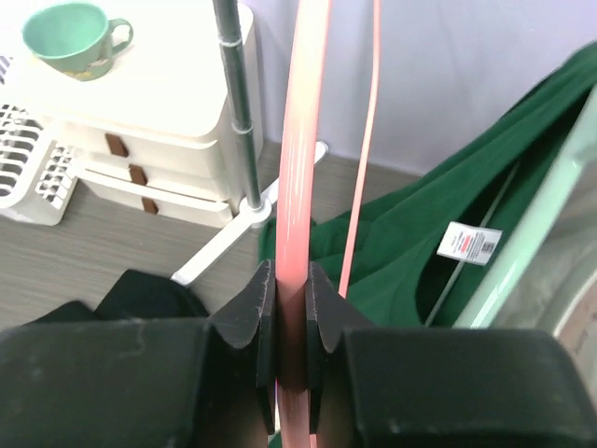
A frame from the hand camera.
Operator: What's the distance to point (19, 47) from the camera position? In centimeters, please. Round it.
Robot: around 45 centimeters
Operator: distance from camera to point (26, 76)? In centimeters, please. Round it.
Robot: around 45 centimeters
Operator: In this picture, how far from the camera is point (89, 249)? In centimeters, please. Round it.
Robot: around 62 centimeters
